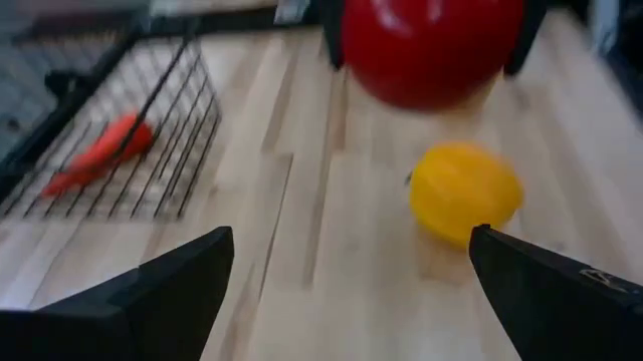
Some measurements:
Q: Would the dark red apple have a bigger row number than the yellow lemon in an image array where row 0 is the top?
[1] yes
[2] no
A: [2]
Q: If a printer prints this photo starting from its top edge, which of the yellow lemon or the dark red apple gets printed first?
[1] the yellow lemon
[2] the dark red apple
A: [2]
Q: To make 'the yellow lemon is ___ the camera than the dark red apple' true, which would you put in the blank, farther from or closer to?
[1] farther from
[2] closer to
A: [1]
